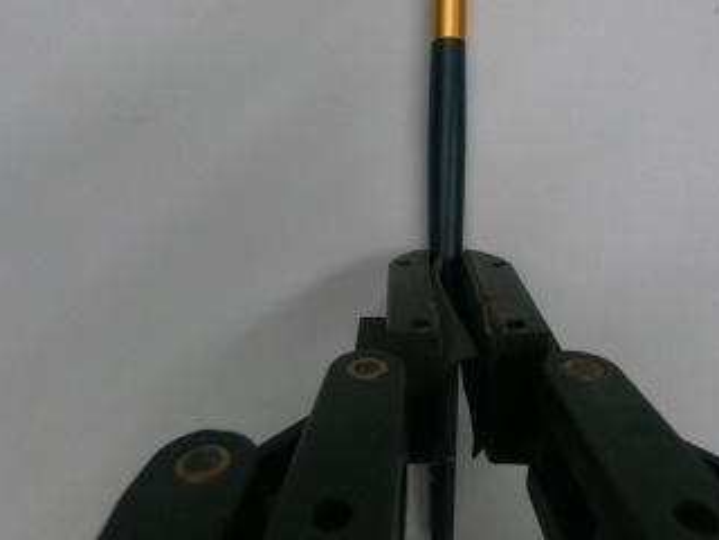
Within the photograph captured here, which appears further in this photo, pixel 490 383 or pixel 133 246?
pixel 133 246

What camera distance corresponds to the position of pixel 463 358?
0.085 metres

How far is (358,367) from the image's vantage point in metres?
0.070

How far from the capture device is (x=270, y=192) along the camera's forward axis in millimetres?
110

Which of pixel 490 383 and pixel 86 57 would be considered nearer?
pixel 490 383

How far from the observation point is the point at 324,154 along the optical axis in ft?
0.360

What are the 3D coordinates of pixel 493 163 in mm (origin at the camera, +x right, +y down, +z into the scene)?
(31, -24, 110)

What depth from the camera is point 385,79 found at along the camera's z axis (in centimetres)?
10.9

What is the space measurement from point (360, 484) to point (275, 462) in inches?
0.70

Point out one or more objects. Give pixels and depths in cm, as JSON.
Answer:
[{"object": "brush", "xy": [443, 169], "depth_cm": 10.5}]

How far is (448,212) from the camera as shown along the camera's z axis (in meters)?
0.103

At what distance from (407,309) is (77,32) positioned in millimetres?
96

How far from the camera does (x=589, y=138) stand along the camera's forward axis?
0.357 ft

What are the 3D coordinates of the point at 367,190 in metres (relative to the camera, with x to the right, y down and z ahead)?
(0.002, -0.018, 0.110)

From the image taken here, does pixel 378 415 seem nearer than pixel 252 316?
Yes

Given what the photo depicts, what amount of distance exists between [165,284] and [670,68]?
126 mm

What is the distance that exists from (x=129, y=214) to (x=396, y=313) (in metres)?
0.068

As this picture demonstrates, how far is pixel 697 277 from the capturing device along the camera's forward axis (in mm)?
109
